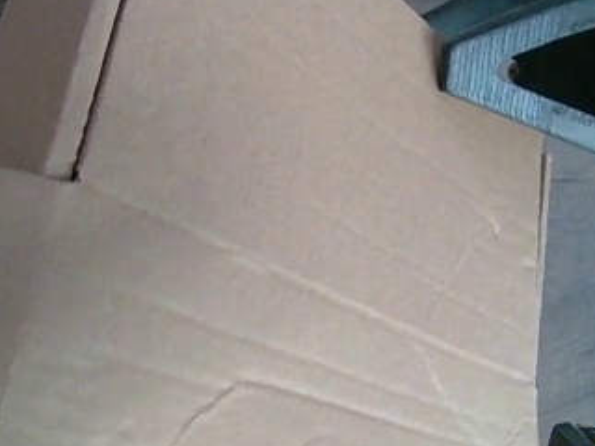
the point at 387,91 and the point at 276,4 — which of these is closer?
the point at 276,4

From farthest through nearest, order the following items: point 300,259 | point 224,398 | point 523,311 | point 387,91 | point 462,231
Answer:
point 523,311, point 462,231, point 387,91, point 300,259, point 224,398

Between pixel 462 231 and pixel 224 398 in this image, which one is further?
pixel 462 231

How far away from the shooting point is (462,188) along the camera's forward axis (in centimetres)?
22.2

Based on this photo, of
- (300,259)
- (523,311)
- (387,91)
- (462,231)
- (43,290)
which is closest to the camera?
(43,290)

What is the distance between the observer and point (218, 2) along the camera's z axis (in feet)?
0.499

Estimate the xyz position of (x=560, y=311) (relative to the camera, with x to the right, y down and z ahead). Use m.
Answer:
(0.134, 0.045, 0.388)

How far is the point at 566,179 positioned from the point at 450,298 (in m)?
0.209

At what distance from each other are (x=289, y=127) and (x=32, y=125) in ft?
0.190

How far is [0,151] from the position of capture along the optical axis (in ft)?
0.467

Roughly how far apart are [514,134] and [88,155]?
0.164 meters

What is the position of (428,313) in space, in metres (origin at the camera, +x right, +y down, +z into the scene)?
(0.035, 0.024, 0.204)

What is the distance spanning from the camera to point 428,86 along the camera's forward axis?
8.33 inches

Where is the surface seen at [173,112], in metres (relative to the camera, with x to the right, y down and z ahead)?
(-0.024, -0.022, 0.141)

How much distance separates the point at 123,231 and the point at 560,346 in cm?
31.2

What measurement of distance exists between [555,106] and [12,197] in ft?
0.529

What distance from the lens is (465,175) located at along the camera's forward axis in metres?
0.223

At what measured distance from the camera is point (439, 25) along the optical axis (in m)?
0.239

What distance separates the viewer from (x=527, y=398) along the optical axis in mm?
242

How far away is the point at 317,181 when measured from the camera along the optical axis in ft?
0.566

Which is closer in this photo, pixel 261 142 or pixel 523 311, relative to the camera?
pixel 261 142

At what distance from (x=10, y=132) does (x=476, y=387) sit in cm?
15.1

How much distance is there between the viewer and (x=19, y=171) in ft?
0.419
